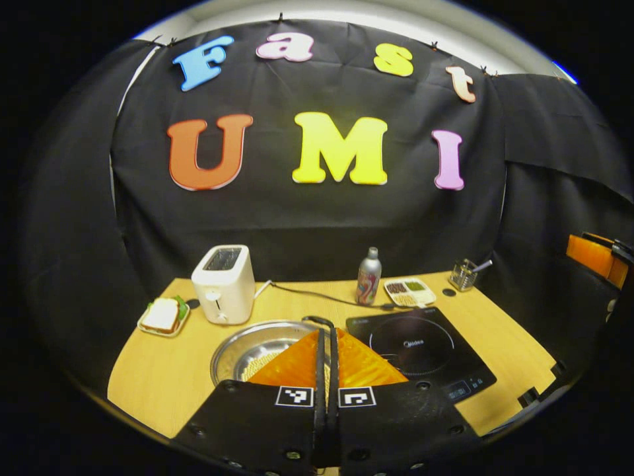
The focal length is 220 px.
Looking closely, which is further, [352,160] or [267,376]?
[352,160]

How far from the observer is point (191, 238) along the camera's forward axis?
0.655 m

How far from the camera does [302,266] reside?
0.734 m

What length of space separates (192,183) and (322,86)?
1.914 feet

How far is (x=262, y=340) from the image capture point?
380 mm

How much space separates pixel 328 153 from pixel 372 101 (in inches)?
11.99

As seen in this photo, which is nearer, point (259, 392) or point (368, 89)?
point (259, 392)

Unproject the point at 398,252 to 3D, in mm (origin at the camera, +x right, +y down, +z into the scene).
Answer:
(315, 65, 773)

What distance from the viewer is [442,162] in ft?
2.211

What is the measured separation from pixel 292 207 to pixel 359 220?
0.235 m

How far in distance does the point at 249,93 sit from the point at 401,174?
64.5 cm

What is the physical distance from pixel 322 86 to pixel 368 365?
0.836 metres

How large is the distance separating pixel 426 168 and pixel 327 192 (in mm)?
402

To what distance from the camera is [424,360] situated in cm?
30.1

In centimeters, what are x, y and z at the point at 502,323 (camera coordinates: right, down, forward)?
(52.5, 27.9, 38.1)

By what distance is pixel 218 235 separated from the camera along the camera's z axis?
0.667 meters

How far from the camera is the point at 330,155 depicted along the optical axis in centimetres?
64.5

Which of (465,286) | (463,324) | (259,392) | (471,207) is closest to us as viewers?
(259,392)

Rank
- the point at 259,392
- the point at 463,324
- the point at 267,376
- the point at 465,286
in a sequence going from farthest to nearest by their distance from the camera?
1. the point at 465,286
2. the point at 463,324
3. the point at 267,376
4. the point at 259,392

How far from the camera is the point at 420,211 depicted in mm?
733

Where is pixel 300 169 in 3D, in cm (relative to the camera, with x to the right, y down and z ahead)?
(-5.4, -24.8, 64.4)

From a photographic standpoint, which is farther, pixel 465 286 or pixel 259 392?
pixel 465 286

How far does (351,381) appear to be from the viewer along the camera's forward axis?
0.080m
